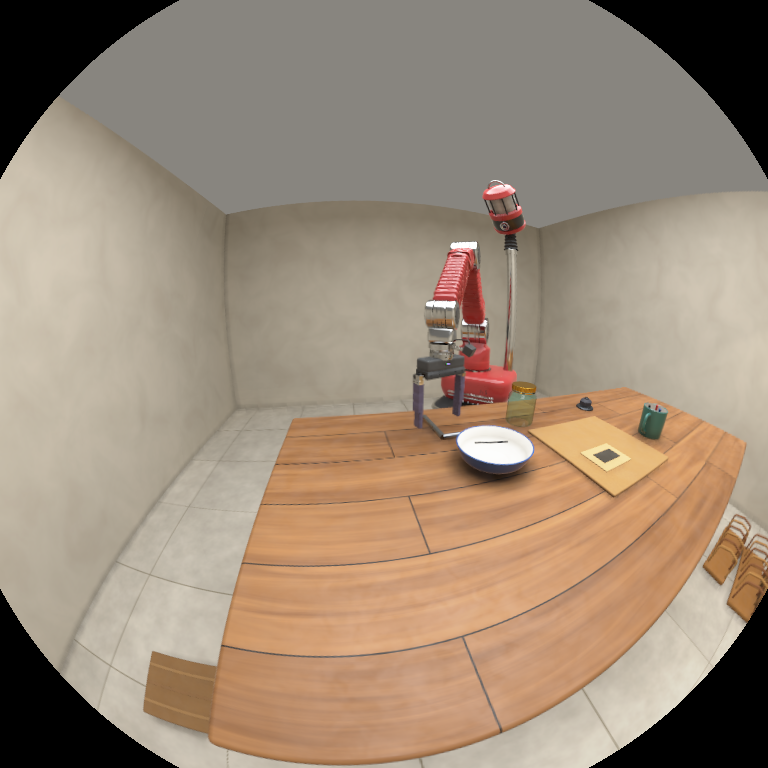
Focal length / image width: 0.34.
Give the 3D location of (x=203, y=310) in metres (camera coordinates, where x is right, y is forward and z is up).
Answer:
(-1.798, 2.113, 0.732)

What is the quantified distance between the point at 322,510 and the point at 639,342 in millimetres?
3000

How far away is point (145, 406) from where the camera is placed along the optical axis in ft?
4.133

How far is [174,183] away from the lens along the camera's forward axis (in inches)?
46.92

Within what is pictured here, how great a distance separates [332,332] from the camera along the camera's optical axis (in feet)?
9.560

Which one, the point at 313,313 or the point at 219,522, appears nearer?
the point at 219,522

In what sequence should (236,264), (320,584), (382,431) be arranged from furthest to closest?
1. (236,264)
2. (382,431)
3. (320,584)

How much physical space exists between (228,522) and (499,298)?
3.643 metres

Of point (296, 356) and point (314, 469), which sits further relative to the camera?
point (296, 356)

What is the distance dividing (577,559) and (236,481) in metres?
1.958

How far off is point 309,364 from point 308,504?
268.6cm

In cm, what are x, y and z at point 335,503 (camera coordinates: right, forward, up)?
(-8.7, 43.4, -21.5)

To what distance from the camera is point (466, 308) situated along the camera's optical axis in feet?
3.378

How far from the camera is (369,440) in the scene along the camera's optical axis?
66.8 cm

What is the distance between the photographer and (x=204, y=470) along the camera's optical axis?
1.668 m

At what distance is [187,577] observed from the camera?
2.520 feet

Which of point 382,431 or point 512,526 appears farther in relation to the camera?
point 382,431

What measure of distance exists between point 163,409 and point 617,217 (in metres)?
4.567

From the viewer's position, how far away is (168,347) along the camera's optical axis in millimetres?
1560

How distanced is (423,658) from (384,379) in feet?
9.898

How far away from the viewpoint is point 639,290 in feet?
5.195

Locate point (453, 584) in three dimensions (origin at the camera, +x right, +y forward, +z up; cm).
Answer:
(9.1, 26.4, -26.2)

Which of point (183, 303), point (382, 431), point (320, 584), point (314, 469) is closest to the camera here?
point (320, 584)
